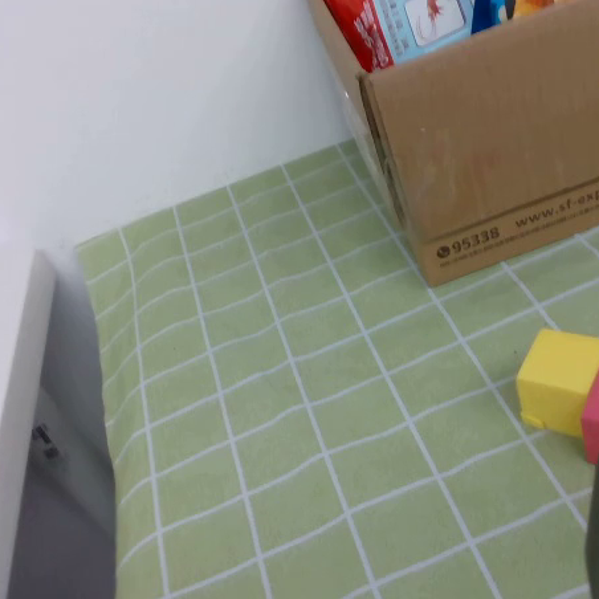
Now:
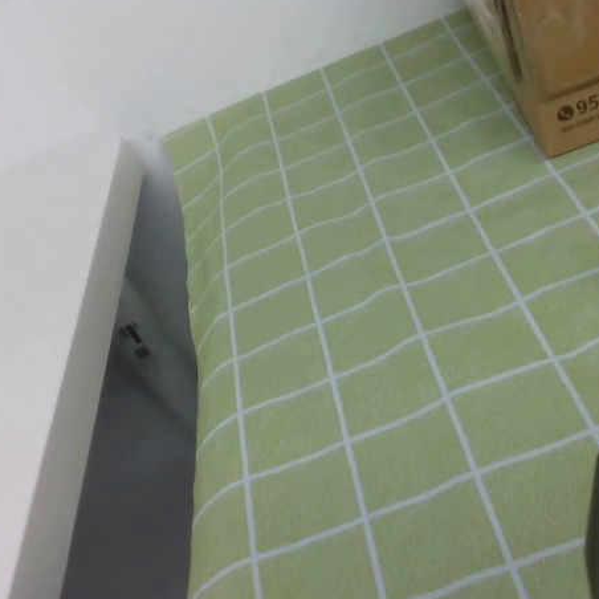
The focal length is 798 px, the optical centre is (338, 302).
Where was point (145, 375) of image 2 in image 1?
[53, 473]
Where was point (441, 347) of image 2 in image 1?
[342, 465]
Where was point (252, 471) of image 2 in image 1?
[172, 589]
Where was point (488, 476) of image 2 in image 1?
[383, 588]
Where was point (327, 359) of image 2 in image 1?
[240, 477]
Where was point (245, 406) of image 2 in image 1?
[164, 524]
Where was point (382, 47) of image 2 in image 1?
[283, 168]
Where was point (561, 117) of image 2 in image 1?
[440, 255]
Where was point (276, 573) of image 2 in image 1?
out of view
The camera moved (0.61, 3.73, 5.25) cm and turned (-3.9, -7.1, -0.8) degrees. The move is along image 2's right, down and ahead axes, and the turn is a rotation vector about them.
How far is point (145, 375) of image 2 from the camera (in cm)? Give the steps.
Match in image 1: (53, 473)
Lens distortion: small
With the camera's turn undone = (53, 473) rotated by (3.9, 7.1, 0.8) degrees = (161, 409)
Disparity in y = 409 − 375 = 34 px
Pixels from centre = 409 − 302 = 107 px
Depth = (focal length × move down − pixels from centre × move ahead) ÷ disparity = (798 × 3.73 − 107 × 5.25) ÷ 34 = (2976.54 − 561.75) ÷ 34 = 2414.79 ÷ 34 = 71.0 cm
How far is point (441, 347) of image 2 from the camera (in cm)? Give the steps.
Match in image 1: (342, 465)
Lens distortion: small
With the camera's turn undone = (342, 465) rotated by (3.9, 7.1, 0.8) degrees = (439, 411)
Disparity in y = 411 − 347 = 64 px
Pixels from centre = 411 − 302 = 109 px
Depth = (focal length × move down − pixels from centre × move ahead) ÷ disparity = (798 × 3.73 − 109 × 5.25) ÷ 64 = (2976.54 − 572.25) ÷ 64 = 2404.29 ÷ 64 = 37.6 cm
